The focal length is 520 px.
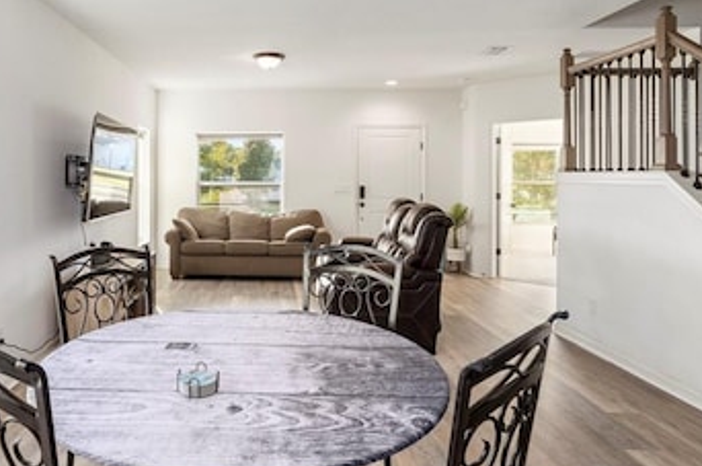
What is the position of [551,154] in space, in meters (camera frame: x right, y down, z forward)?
(2.75, -1.20, 8.05)

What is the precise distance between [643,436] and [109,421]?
287 cm

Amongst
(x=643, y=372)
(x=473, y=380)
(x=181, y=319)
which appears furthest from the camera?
(x=643, y=372)

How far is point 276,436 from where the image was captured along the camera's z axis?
1217 millimetres

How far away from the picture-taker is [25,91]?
2996 millimetres

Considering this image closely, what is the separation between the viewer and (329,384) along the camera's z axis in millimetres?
1510

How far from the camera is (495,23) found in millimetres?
4370

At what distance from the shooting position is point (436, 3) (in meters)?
3.74

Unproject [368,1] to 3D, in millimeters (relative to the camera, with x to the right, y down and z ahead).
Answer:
(99, -1658, 3574)

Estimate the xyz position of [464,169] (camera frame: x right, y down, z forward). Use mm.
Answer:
(1536, -977, 7839)

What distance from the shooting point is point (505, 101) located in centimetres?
707

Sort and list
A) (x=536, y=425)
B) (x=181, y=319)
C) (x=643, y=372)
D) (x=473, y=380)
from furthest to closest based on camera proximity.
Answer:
(x=643, y=372) → (x=536, y=425) → (x=181, y=319) → (x=473, y=380)

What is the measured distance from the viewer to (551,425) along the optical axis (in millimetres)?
3207

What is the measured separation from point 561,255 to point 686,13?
2.51 meters

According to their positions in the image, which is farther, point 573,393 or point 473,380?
point 573,393

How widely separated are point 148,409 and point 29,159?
269 cm

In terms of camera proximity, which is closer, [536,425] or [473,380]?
[473,380]

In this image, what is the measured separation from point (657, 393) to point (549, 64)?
3.81 meters

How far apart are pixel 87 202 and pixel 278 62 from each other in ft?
7.55

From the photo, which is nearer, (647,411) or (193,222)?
(647,411)

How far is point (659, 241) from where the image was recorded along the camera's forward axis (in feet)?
12.5

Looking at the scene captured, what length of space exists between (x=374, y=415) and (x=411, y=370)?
323 mm

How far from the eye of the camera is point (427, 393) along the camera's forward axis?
1.51 m
